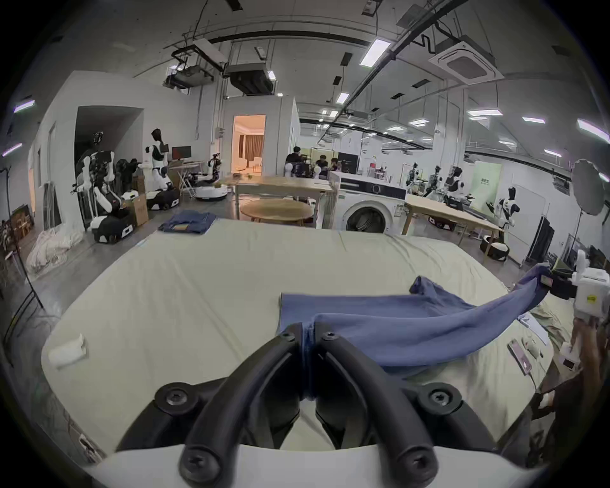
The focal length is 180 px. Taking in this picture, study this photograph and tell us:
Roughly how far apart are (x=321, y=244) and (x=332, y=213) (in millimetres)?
677

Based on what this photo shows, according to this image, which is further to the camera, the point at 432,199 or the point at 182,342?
the point at 432,199

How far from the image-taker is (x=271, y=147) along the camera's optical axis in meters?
5.46

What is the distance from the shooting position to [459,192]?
10.441 feet

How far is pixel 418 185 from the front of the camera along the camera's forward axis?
5752 millimetres

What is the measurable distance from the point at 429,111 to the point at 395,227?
7.52 m

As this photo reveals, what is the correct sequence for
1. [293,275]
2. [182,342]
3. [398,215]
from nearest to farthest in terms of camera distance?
[182,342] → [293,275] → [398,215]

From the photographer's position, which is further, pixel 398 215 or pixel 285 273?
pixel 398 215

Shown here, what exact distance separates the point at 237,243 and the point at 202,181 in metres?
3.43

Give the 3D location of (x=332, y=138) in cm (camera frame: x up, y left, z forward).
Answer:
(457.3, -114.8, 685.9)

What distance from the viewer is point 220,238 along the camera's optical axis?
76.8 cm

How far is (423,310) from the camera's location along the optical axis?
1.517 ft

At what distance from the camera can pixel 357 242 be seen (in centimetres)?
90.3

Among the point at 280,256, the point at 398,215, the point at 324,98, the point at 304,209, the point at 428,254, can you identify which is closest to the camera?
the point at 280,256

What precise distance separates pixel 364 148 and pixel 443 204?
6.18m

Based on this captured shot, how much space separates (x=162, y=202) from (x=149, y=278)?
3073 millimetres

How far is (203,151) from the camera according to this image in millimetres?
4655

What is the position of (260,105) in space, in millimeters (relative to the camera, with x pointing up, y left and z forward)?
(4624, 1499, 4768)

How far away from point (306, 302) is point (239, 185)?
1.20m

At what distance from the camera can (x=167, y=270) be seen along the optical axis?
19.78 inches

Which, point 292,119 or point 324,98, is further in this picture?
point 324,98

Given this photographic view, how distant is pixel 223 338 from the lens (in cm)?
34.7

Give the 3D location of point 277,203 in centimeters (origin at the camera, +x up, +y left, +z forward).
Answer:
(44.8, 30.5, 193.9)
